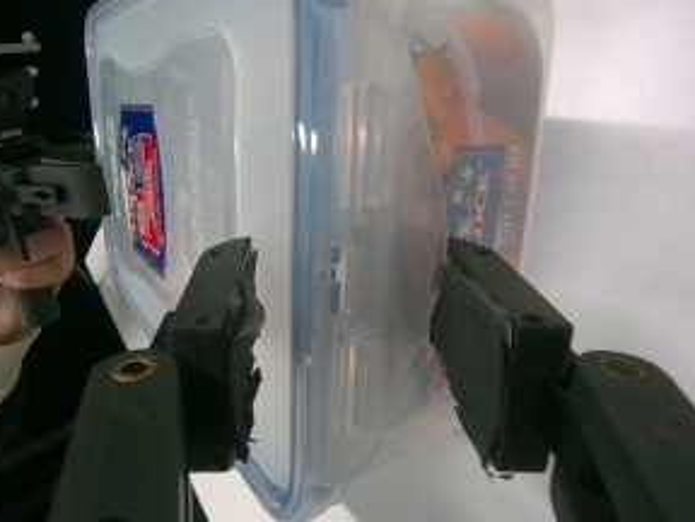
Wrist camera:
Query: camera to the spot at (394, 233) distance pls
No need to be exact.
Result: 9 centimeters
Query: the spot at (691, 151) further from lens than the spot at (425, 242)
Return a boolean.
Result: True
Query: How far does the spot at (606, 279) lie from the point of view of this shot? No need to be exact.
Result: 14 centimeters
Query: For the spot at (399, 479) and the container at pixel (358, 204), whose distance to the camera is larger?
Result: The spot at (399, 479)
